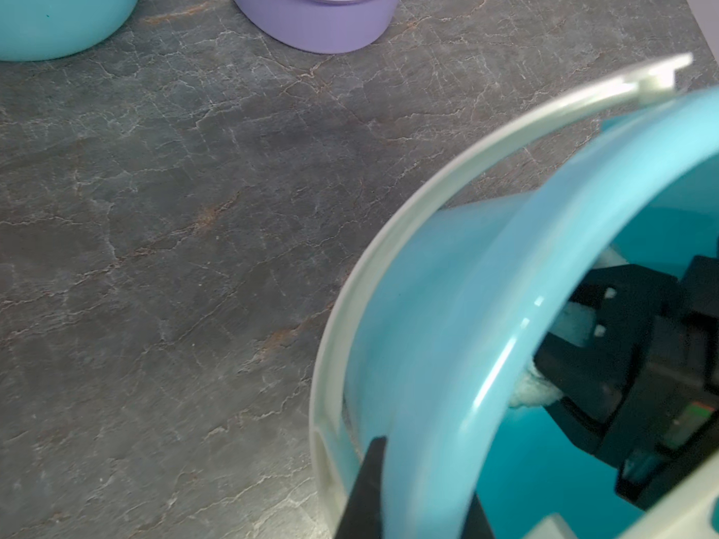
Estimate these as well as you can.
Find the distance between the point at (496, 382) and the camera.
about 0.055 meters
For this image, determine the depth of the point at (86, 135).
about 0.279 meters
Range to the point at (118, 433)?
about 0.245 meters
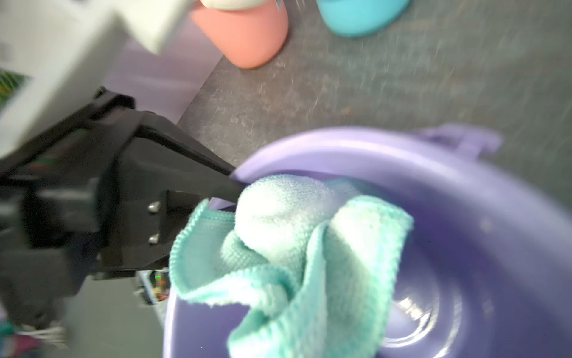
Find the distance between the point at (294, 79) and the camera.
about 0.376 meters
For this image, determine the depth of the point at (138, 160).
about 0.087 meters
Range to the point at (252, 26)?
about 0.358 meters
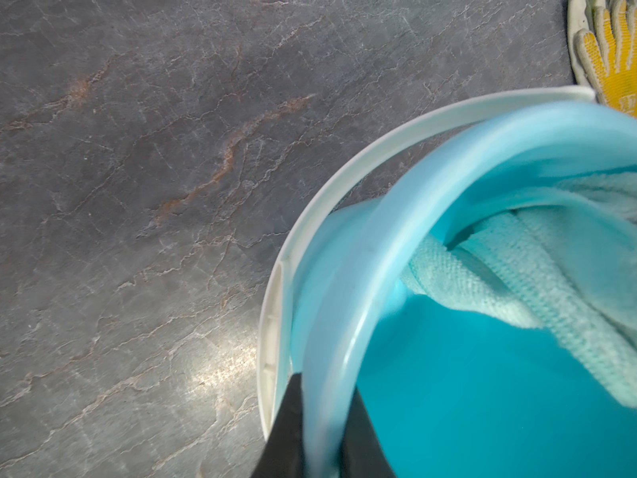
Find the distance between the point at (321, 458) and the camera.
about 0.062 meters
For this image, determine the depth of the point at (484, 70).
about 0.316 meters
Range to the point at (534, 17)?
about 0.338 meters
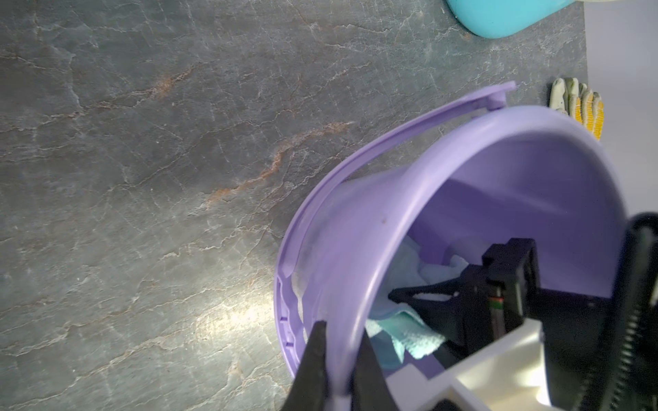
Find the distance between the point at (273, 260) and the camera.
about 0.243 meters
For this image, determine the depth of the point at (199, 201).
about 0.218 meters
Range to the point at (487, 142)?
about 0.078 meters
